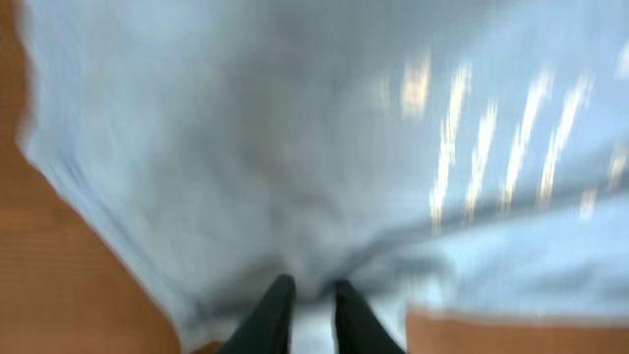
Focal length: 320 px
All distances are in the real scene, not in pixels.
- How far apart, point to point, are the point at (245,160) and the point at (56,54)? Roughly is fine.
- Approx. 11 cm
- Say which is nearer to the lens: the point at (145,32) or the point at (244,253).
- The point at (145,32)
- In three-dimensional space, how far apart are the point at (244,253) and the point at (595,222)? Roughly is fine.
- Approx. 23 cm
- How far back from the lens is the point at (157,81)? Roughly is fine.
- Approx. 17 cm
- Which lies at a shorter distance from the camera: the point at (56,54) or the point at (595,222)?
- The point at (56,54)
